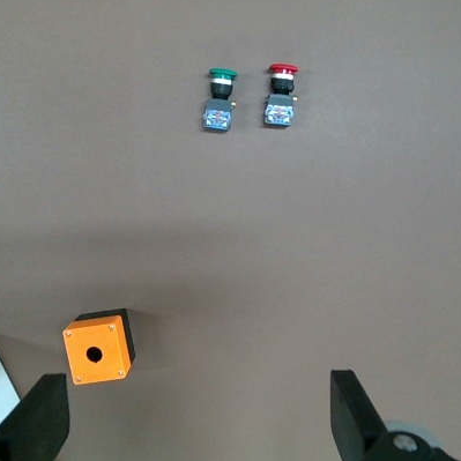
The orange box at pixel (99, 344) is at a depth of 59.1 centimetres.
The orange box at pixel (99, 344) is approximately 8.4 centimetres in width.
